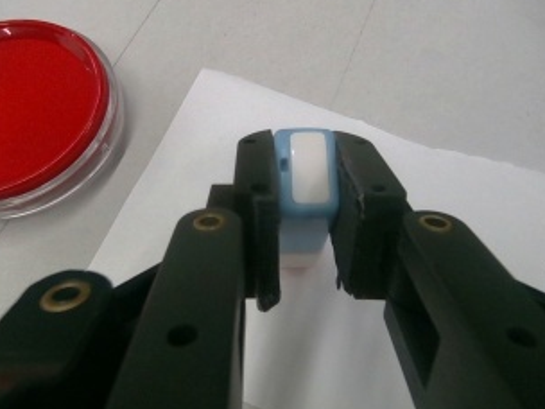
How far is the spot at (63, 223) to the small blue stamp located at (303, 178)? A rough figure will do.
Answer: 9 centimeters
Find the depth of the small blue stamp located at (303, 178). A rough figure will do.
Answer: 10 centimeters
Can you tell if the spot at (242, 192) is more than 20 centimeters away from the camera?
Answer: nope
